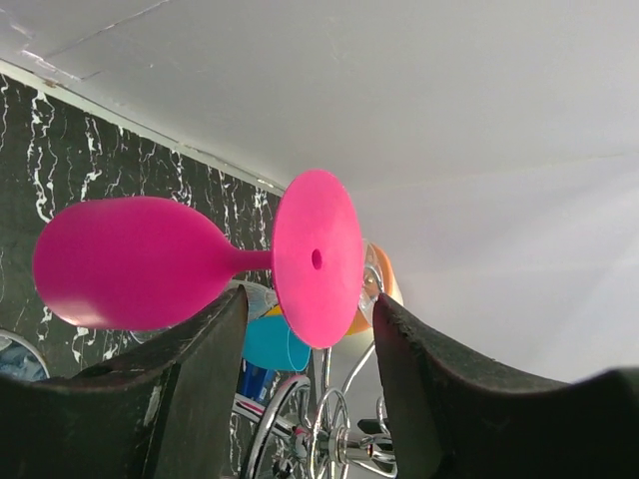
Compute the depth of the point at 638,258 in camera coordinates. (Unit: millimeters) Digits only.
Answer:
830
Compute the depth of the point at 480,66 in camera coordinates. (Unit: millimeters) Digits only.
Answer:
525
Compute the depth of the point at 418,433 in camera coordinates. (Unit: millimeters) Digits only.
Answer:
79
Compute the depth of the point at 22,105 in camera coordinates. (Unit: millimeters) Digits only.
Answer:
392
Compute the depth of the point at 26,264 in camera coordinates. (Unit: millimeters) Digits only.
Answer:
376
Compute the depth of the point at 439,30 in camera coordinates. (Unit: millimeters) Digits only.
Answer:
443
